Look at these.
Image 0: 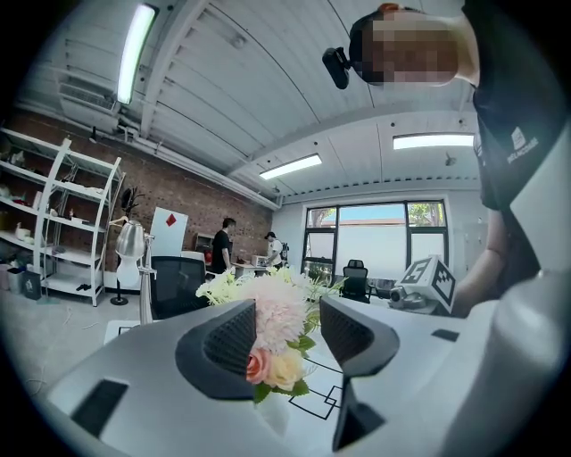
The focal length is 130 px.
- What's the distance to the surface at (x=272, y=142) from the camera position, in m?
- 1.98 m
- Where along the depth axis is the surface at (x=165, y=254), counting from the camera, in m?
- 1.59 m
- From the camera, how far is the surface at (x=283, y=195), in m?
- 3.98 m
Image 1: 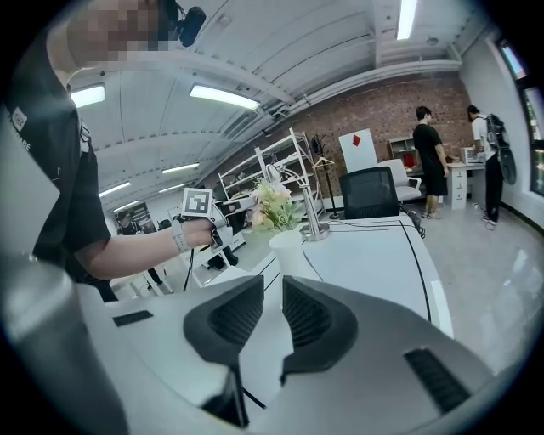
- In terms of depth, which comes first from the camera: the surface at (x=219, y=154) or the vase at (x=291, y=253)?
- the vase at (x=291, y=253)
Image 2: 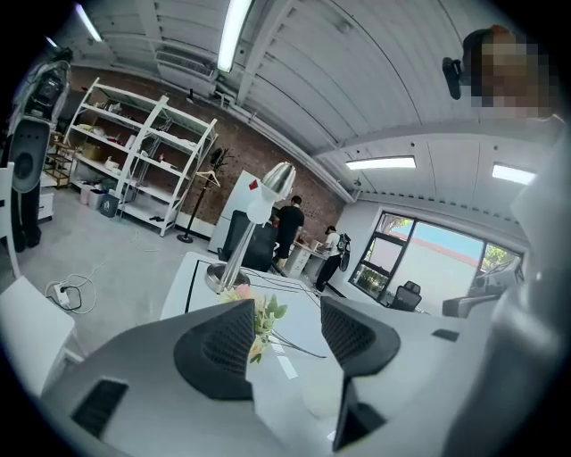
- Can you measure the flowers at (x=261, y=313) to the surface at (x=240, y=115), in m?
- 3.02 m
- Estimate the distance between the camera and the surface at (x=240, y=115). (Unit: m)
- 1.98 m
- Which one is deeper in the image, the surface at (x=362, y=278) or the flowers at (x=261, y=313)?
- the surface at (x=362, y=278)
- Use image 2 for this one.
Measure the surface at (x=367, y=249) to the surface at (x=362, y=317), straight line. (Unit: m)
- 3.74 m
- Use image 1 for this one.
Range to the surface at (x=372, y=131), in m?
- 1.85 m
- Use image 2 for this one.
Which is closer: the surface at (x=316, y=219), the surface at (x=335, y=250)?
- the surface at (x=335, y=250)
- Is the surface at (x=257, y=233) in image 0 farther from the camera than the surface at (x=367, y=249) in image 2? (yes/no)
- yes
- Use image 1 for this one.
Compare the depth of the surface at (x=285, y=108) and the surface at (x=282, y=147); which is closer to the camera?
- the surface at (x=285, y=108)
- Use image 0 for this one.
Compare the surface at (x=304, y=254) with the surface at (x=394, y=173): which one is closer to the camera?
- the surface at (x=394, y=173)
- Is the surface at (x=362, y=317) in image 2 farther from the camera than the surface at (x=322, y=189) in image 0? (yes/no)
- no
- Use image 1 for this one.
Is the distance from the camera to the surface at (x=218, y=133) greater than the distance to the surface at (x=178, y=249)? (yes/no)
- yes
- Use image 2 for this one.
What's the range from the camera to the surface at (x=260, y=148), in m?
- 2.55 m
